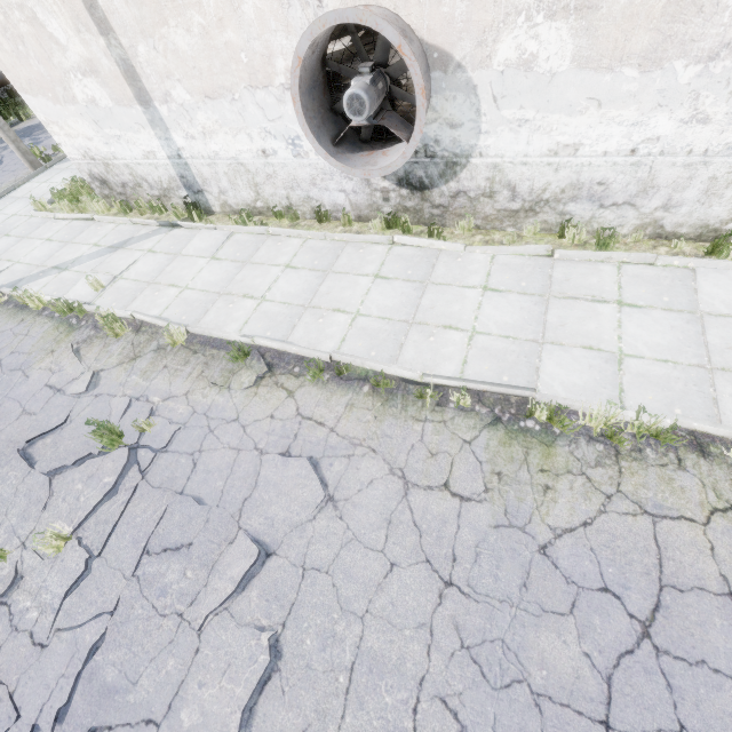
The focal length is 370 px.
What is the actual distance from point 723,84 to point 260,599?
8316 mm

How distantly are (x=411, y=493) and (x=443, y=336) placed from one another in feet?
8.27

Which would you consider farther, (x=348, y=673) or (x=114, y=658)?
(x=114, y=658)

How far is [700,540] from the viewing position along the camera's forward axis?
12.0 feet

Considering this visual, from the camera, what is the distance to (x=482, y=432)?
15.5ft

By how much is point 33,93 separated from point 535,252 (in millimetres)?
11825

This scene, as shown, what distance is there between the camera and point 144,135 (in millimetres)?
8398

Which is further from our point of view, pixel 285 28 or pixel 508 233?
pixel 508 233

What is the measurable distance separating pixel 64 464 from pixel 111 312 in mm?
3006

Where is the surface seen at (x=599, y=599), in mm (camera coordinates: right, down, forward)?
(2242, 2242, 3508)

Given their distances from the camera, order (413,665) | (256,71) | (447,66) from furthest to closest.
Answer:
(256,71) → (447,66) → (413,665)

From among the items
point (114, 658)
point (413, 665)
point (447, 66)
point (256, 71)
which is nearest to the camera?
point (413, 665)

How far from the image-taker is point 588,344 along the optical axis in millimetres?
5246

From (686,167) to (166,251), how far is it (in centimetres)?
1015

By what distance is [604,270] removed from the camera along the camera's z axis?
604 centimetres

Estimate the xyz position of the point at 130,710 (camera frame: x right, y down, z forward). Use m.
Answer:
(-2.31, 3.39, 3.60)

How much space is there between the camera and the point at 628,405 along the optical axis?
461 cm

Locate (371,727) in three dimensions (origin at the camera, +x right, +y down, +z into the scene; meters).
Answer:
(0.05, 3.21, 3.24)

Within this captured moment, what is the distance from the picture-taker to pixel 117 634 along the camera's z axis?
3.97m

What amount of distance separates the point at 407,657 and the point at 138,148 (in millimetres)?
11197

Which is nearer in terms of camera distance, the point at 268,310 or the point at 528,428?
the point at 528,428

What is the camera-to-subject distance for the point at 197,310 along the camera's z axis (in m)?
7.25

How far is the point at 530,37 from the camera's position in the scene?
487cm
